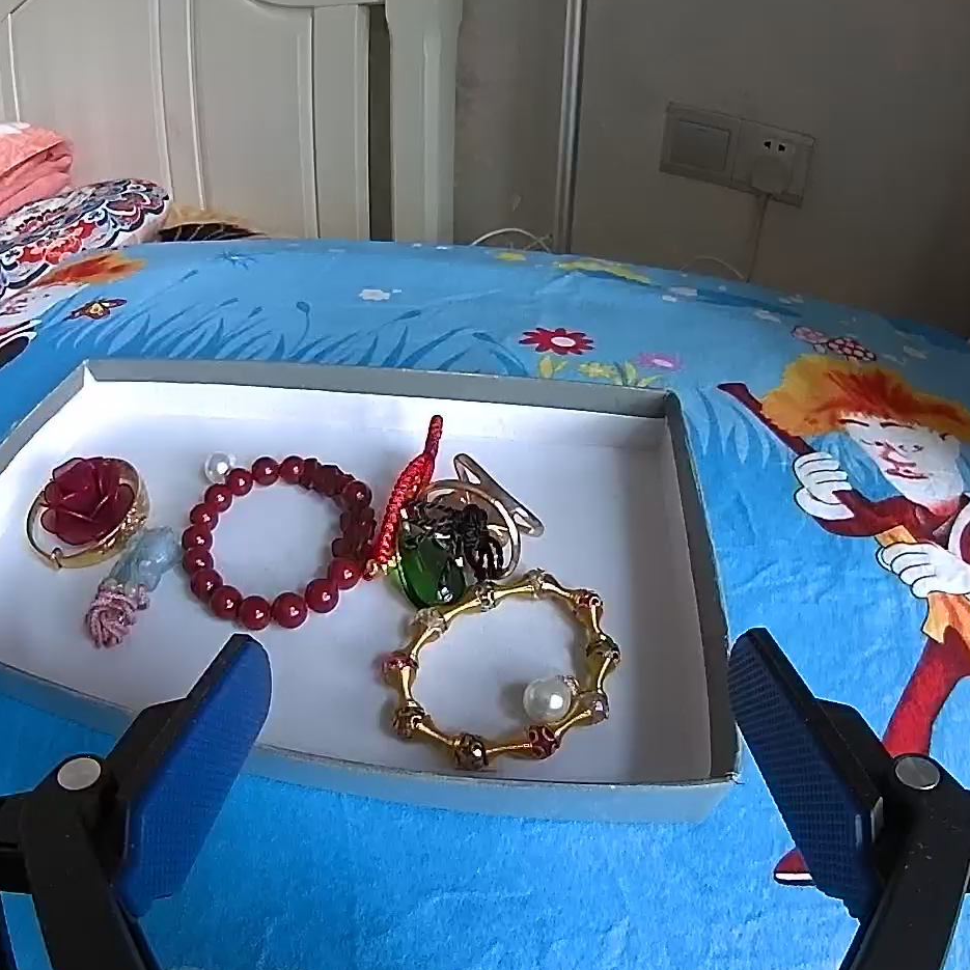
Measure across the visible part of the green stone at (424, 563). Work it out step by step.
Physical size ≈ 2.3 cm
Opposite edges: (413, 541), (444, 603)
Size in pixels = √((444 - 413)² + (603 - 541)²) = 69 px
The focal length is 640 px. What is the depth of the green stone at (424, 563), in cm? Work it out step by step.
Distance = focal length · physical size / size in pixels = 640 · 2.3 / 69 = 21.3 cm
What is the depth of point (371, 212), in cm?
82.9
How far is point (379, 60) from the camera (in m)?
0.694
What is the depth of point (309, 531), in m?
0.235
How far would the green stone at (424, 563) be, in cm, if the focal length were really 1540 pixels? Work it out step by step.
Distance = focal length · physical size / size in pixels = 1540 · 2.3 / 69 = 51.3 cm
